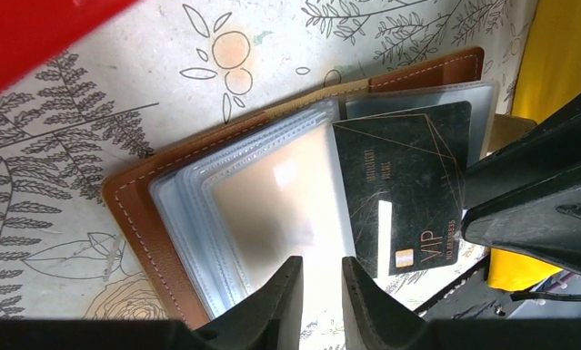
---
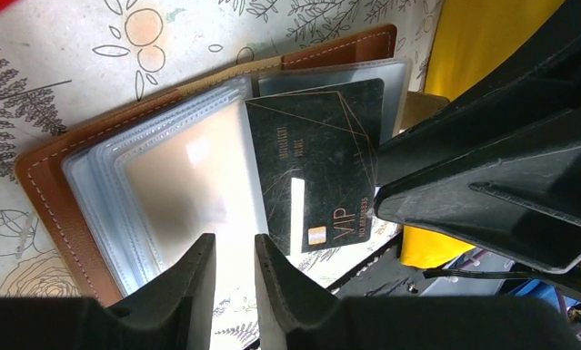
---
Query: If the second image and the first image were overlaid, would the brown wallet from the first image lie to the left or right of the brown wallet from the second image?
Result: right
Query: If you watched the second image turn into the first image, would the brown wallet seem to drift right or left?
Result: right
